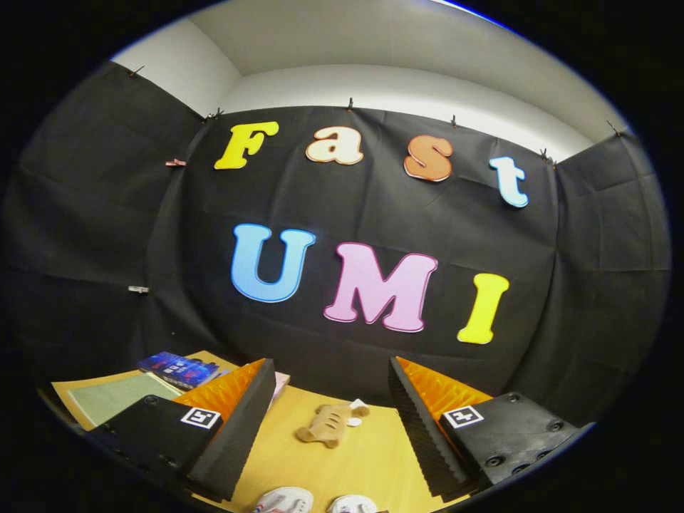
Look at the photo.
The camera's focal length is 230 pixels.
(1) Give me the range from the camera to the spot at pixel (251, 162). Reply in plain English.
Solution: It's 93.1 cm away.
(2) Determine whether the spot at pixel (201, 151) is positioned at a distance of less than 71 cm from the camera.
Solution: No.
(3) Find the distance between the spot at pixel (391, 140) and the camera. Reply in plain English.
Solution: The depth is 86.1 cm.
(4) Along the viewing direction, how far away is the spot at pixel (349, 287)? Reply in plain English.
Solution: The camera is 79.9 cm from the spot at pixel (349, 287).
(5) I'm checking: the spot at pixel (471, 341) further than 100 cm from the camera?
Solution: No.
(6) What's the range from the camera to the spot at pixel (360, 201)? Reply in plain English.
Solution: About 83.8 cm from the camera.
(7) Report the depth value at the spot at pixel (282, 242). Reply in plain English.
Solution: About 85.4 cm from the camera.
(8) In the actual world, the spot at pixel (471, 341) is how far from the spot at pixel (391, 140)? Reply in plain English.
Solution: Estimated: 97.9 cm.
